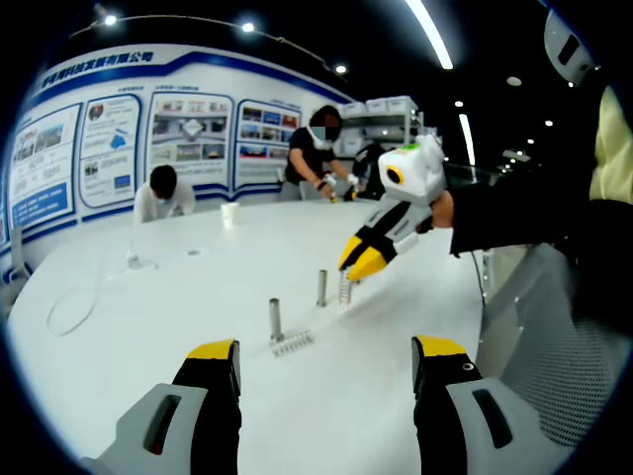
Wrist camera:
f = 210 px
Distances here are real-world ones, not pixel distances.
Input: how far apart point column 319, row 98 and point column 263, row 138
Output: about 4.0 feet
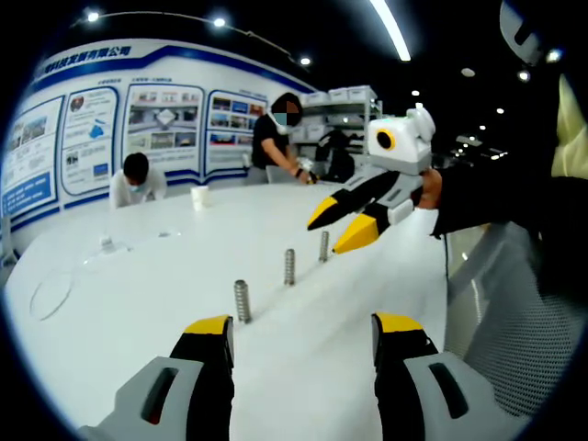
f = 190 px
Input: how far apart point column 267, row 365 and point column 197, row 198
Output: about 2.2 feet
